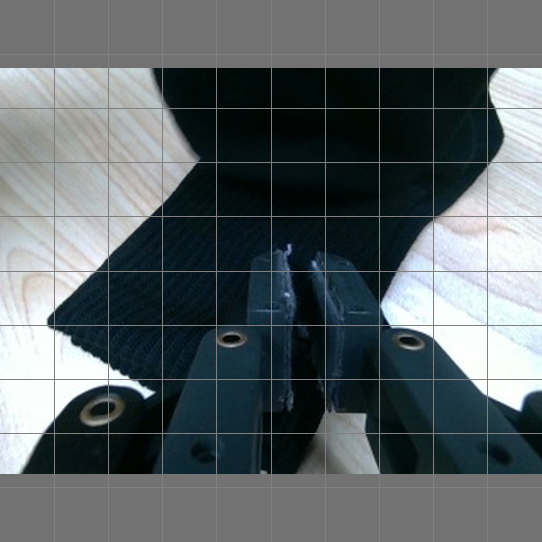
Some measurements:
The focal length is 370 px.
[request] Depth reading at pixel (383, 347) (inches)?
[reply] 2.7
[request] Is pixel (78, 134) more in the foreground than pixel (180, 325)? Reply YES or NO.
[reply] NO
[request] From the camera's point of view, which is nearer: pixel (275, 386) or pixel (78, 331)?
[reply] pixel (275, 386)
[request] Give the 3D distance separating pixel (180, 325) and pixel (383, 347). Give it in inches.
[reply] 2.2
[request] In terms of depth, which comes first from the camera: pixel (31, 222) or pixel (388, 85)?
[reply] pixel (388, 85)
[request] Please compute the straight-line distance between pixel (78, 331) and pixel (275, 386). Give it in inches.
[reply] 2.3
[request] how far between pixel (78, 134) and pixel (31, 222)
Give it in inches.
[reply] 1.9
